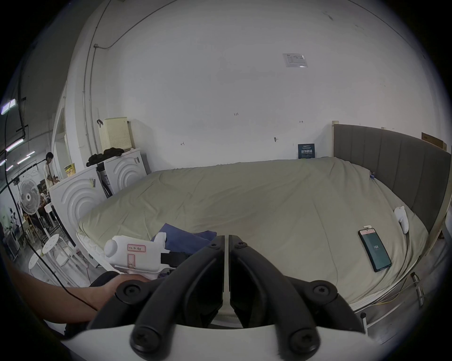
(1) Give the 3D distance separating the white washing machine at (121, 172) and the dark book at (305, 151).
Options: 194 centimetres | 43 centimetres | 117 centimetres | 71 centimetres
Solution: 194 centimetres
